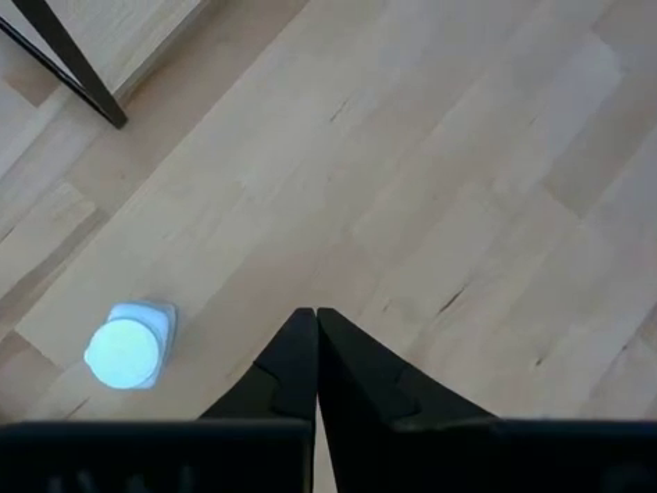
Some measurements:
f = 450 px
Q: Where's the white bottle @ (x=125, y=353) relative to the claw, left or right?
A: left
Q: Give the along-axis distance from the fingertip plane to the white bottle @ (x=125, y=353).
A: 4.7 in
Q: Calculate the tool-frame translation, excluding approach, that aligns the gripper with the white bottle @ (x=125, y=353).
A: left 3.6 in; down 3.2 in
